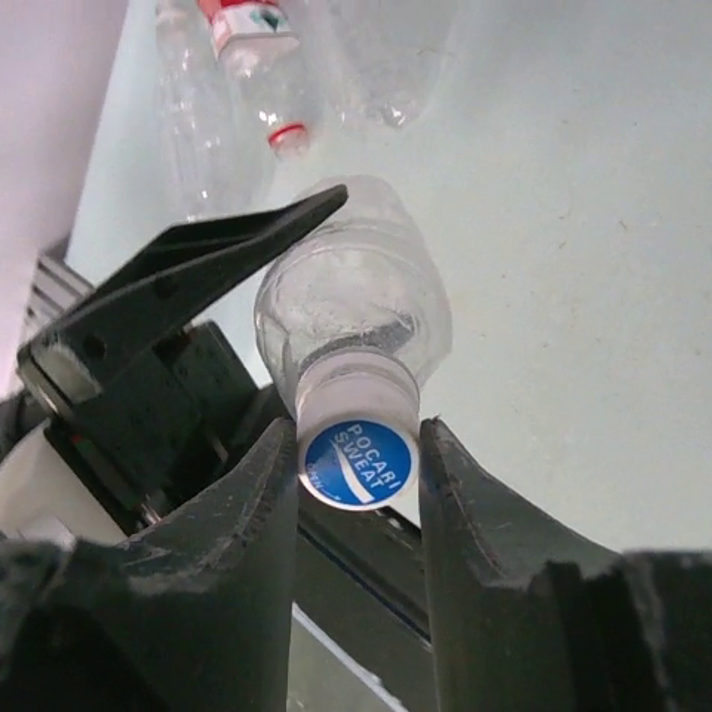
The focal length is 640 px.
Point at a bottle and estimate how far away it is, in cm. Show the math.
Location: (258, 52)
Edge pixels: (230, 83), (305, 58)
Size in pixels = sqrt((305 - 230)^2 + (83 - 58)^2) = 79 px
Real size ≈ 6.3 cm
Distance from the camera = focal length * real size / size in pixels = 640 * 6.3 / 79 = 51.0 cm
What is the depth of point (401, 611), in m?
0.468
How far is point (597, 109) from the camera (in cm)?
38.1
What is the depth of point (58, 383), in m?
0.184
